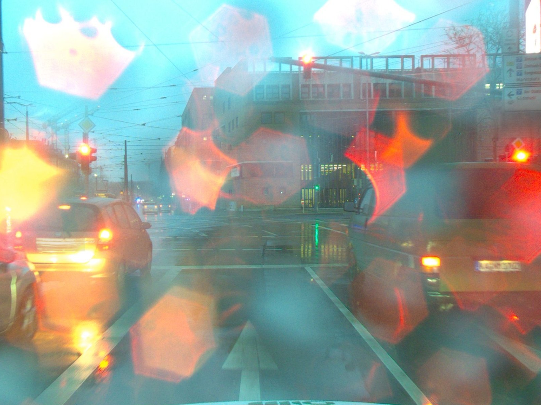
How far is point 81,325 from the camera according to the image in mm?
8061

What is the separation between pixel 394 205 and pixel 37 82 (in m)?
15.2

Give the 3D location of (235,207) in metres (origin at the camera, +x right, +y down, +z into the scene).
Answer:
(-5.11, 0.68, 79.59)

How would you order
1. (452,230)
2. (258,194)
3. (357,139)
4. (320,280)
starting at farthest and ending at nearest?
1. (258,194)
2. (357,139)
3. (320,280)
4. (452,230)

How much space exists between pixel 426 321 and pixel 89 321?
490 centimetres

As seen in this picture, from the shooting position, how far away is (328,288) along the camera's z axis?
30.8 ft

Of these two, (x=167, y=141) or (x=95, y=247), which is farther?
(x=167, y=141)

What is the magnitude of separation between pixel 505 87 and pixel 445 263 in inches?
684

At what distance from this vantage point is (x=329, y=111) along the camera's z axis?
247ft

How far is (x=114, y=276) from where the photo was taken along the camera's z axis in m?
8.36

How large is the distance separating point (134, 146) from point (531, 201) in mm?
15107

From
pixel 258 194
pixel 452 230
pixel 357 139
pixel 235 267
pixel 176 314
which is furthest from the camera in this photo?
pixel 258 194

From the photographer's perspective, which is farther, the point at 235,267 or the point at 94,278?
the point at 235,267

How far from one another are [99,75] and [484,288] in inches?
617

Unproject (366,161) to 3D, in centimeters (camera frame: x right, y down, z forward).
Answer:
(890, -362, 5092)

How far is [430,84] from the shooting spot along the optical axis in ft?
71.8

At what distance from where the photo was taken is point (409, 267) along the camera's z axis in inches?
263

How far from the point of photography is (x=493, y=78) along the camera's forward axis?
21423 mm

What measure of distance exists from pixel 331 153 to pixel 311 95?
2588cm

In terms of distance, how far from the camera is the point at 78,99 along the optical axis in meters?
18.3

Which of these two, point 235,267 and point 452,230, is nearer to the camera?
point 452,230

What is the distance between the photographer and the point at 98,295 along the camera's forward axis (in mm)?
8194

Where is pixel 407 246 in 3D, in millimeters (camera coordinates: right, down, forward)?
(1612, 498, 6438)
